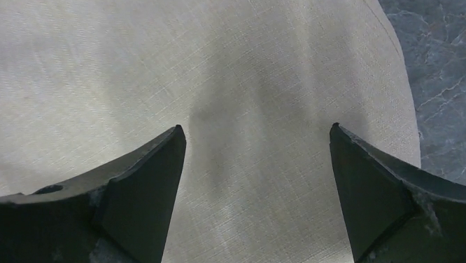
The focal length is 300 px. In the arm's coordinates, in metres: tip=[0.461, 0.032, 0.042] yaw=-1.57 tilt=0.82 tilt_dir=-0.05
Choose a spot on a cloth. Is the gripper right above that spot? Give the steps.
Cloth: at (215, 31)
Where the gripper would land: (254, 122)
Error right in the picture ≈ -0.023 m
Error up in the picture ≈ 0.054 m
Picture right, in the arm's axes = (cos(yaw), sin(yaw)) = (cos(-1.57), sin(-1.57)) = (0.001, -1.000)
Picture up, in the arm's axes = (-sin(yaw), cos(yaw)) = (1.000, 0.001)
Move = error right × picture right + error up × picture up = -0.023 × (0.001, -1.000) + 0.054 × (1.000, 0.001) = (0.054, 0.023) m
Target = tip + move = (0.461, 0.032) + (0.054, 0.023) = (0.515, 0.055) m
Distance to move = √(0.054² + 0.023²) = 0.059 m
Lined up (within 0.02 m)? 0.059 ≥ 0.02, so no
